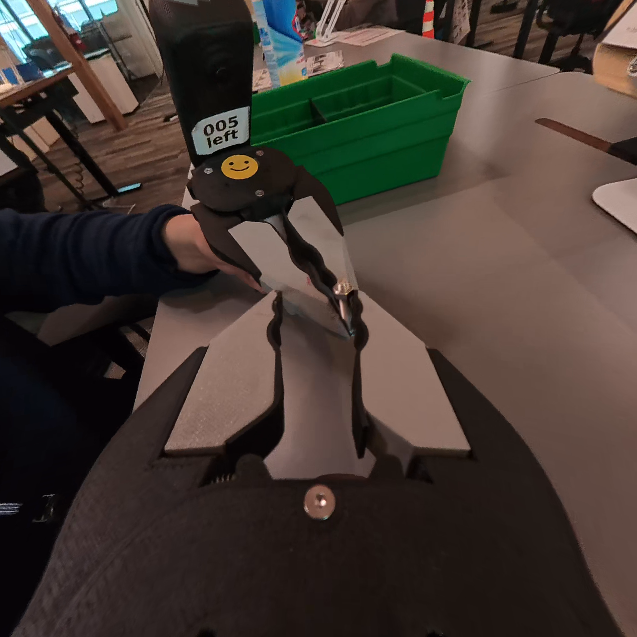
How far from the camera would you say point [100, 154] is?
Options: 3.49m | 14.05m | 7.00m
3.49m
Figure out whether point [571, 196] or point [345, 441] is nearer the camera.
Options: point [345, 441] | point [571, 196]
point [345, 441]
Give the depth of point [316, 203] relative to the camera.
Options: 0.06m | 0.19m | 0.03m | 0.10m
0.19m
